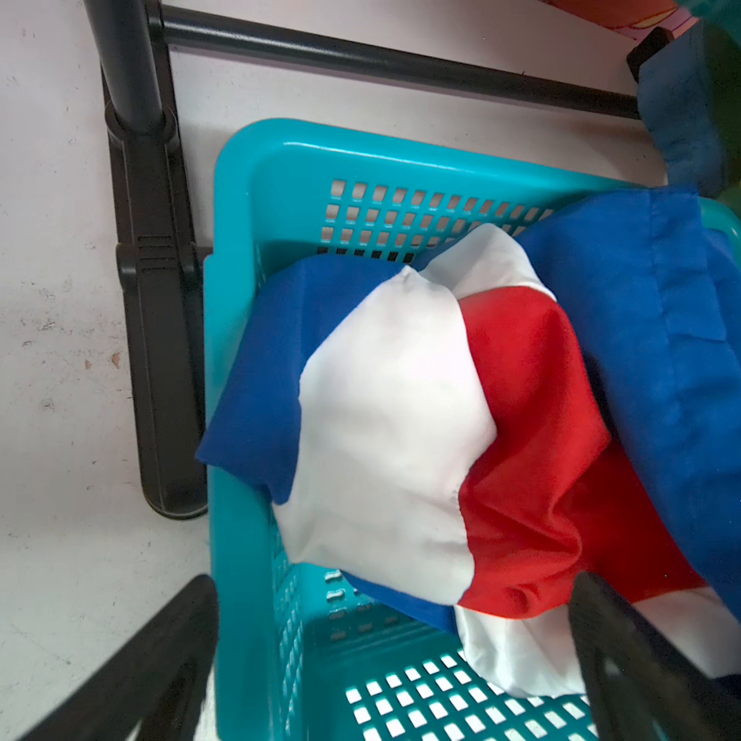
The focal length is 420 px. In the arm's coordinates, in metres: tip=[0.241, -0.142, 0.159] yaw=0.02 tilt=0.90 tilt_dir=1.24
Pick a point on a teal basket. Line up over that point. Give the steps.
Teal basket: pixel (327, 667)
Where the gripper would land: (331, 576)
Gap right in the image ≈ 0.024 m
Gap up in the image ≈ -0.047 m
Image right, in the arm's axes = (cos(yaw), sin(yaw)) = (cos(0.02), sin(0.02)) = (1.000, 0.020)
Image up, in the arm's axes = (-sin(yaw), cos(yaw)) = (-0.020, 1.000)
Move = gap right · image right + gap up · image up = 0.024 · (1.000, 0.020) + (-0.047) · (-0.020, 1.000) = (0.025, -0.047) m
New position = tip + move = (0.241, -0.142) + (0.025, -0.047) = (0.266, -0.189) m
Length of the move = √(0.025² + (-0.047)²) = 0.053 m
Lined up to begin with (within 0.02 m)? 0.053 ≥ 0.02, so no
